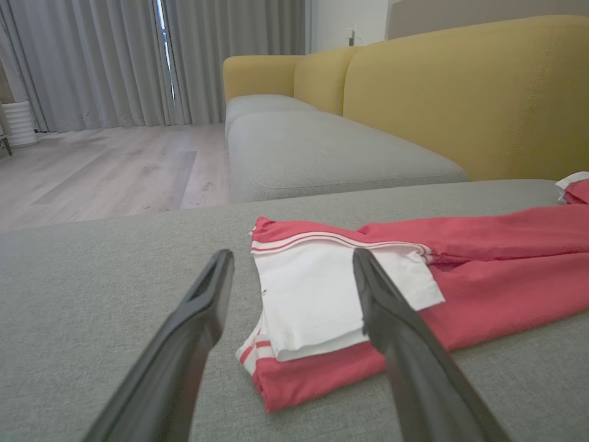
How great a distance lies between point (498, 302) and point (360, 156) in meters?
0.554

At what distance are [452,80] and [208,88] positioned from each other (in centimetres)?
303.4

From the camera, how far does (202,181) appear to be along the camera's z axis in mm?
1671

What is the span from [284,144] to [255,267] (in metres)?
0.615

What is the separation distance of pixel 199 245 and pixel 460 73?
0.834 metres

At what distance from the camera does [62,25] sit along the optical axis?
282.5cm

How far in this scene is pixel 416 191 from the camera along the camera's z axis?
471 mm

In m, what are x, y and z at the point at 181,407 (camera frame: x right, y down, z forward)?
(-0.024, 0.040, 0.061)

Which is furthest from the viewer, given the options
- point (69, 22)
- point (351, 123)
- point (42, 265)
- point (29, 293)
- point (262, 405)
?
point (69, 22)

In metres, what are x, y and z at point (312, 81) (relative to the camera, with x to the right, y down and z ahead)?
(0.123, -0.950, 2.079)

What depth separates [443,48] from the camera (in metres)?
0.878

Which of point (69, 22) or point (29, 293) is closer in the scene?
point (29, 293)

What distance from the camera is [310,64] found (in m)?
2.104

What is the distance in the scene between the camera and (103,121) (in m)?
3.248

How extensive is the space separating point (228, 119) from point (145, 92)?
1.974 meters

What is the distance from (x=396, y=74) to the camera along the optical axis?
3.604 ft

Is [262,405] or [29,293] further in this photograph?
[29,293]

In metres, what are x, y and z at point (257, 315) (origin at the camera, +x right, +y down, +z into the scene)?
(-0.029, 0.073, 0.227)

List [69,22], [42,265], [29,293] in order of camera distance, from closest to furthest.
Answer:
1. [29,293]
2. [42,265]
3. [69,22]

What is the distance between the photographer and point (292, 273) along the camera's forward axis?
0.241m

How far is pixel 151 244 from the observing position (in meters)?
0.324

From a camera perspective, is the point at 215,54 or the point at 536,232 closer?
the point at 536,232

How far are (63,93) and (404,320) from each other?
160.19 inches
